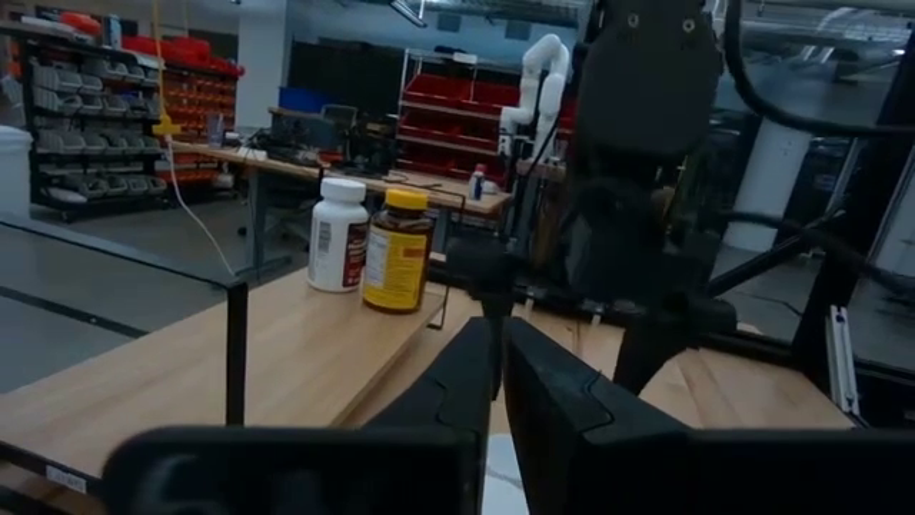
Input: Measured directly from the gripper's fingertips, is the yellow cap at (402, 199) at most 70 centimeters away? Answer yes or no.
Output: Yes
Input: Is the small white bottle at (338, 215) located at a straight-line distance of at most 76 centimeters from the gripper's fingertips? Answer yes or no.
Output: Yes
